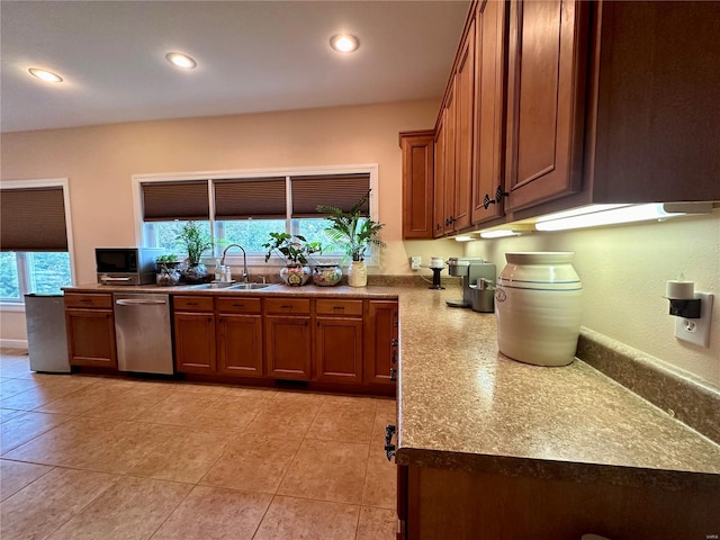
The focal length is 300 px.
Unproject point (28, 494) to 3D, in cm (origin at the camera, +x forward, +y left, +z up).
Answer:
(151, 169, -114)

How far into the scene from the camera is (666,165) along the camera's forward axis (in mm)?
490

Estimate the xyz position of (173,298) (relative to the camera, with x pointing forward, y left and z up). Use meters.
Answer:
(2.66, 1.68, -0.26)

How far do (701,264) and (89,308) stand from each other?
3992mm

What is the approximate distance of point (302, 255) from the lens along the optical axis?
2979 mm

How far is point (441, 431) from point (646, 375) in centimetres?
53

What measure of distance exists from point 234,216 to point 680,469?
337 centimetres

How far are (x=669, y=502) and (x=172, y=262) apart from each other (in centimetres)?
356

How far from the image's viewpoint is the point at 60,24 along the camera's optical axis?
1847 millimetres

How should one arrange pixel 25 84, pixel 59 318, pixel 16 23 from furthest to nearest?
1. pixel 59 318
2. pixel 25 84
3. pixel 16 23

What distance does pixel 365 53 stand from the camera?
6.93 ft

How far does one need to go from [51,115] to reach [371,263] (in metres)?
3.63

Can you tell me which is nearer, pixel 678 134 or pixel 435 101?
pixel 678 134

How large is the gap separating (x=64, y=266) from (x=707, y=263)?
5180 mm

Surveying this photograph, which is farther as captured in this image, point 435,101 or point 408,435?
point 435,101

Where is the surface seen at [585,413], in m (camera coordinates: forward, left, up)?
(0.65, -0.50, -0.32)

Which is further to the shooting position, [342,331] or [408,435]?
[342,331]

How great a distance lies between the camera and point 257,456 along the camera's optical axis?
1.77m

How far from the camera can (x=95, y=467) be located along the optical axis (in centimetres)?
169

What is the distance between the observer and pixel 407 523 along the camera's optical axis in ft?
1.89

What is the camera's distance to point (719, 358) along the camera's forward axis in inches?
22.9

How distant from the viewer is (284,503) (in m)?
1.45

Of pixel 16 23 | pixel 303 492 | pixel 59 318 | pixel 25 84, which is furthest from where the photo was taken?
pixel 59 318
